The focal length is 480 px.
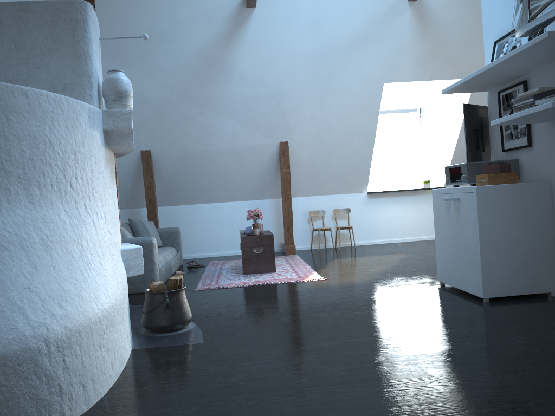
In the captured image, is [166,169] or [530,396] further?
[166,169]

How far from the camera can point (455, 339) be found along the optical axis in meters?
2.92

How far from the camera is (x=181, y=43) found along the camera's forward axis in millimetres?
6581

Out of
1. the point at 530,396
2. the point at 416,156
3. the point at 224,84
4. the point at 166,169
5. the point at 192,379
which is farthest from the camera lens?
the point at 416,156

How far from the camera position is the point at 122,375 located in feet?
8.87

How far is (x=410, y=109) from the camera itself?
14689 mm

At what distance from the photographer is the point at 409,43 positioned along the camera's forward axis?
6.92 m

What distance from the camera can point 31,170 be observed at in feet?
8.05

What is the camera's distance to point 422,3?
6563 mm

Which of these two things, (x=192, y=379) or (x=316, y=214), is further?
(x=316, y=214)

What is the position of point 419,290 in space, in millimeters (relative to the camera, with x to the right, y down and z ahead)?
(1305, 761, 4425)

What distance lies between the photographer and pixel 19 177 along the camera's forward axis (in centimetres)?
239

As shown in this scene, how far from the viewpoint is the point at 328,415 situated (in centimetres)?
203

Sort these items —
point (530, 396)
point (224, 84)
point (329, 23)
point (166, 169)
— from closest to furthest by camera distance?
point (530, 396), point (329, 23), point (224, 84), point (166, 169)

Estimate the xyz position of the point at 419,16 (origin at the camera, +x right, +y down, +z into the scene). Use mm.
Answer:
(1969, -2662, 6677)

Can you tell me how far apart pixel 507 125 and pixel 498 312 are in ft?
5.86

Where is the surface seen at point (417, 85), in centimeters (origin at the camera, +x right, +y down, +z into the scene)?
(223, -195, 766)

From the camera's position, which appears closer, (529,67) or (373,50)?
(529,67)

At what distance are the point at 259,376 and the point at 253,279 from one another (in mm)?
3154

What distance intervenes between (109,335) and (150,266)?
109 inches

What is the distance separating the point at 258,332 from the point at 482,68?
270 centimetres

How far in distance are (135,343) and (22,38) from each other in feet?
7.04

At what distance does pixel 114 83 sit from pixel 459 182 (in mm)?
2998
